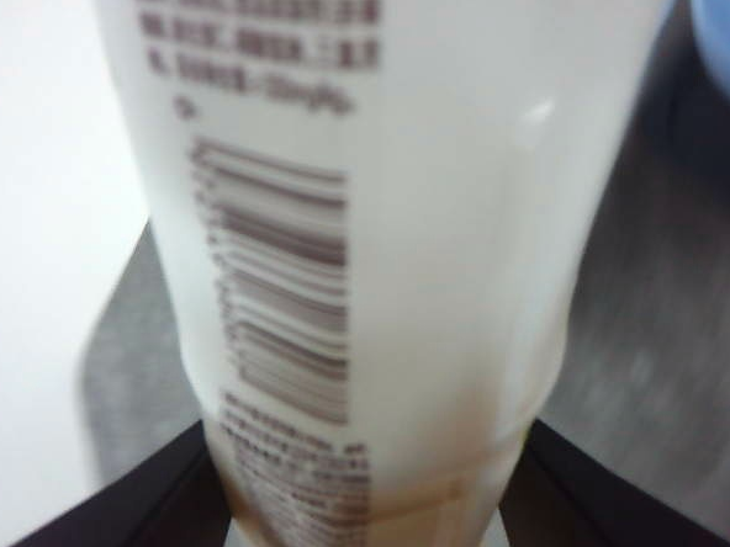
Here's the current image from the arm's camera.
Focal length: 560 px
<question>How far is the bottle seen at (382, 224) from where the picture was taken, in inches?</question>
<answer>Approximately 3.3 inches</answer>
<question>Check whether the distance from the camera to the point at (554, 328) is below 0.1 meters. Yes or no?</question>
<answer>No</answer>
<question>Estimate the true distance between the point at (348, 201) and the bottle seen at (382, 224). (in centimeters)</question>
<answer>Approximately 0.6 centimeters</answer>
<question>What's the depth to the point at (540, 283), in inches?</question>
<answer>Approximately 9.0 inches</answer>
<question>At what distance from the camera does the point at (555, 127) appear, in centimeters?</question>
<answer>Approximately 17.1 centimeters</answer>
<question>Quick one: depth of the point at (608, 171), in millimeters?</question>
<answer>Approximately 260 millimeters</answer>
